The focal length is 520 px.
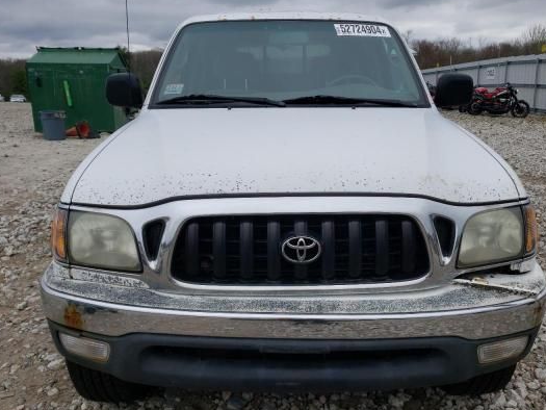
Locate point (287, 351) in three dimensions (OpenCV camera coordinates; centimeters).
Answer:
(5, 49, 172)

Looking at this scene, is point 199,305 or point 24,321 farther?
point 24,321

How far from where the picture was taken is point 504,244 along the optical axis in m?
1.84

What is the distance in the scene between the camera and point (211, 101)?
2936 millimetres

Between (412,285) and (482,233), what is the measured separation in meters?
0.32

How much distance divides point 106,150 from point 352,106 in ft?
4.29

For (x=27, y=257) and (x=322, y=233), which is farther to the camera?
(x=27, y=257)

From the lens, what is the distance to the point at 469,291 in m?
1.76

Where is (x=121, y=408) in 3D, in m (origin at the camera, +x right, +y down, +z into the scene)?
(-0.70, 0.94, 2.39)

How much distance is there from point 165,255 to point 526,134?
527 inches

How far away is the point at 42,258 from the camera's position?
4.41 metres

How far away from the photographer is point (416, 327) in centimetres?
171

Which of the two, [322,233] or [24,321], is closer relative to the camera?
[322,233]

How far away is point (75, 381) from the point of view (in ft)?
7.26

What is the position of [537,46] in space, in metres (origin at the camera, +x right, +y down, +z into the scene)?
(17.63, -10.58, 34.20)

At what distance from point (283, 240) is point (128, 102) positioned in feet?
6.96

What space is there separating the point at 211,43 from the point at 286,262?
200cm

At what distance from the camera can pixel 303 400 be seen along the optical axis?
2394mm

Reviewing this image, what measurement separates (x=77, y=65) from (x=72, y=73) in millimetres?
266

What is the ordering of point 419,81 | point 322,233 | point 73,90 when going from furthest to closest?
point 73,90
point 419,81
point 322,233

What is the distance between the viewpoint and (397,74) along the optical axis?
3.18 metres

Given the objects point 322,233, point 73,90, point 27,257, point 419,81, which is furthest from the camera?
point 73,90

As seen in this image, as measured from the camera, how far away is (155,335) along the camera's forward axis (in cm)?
176
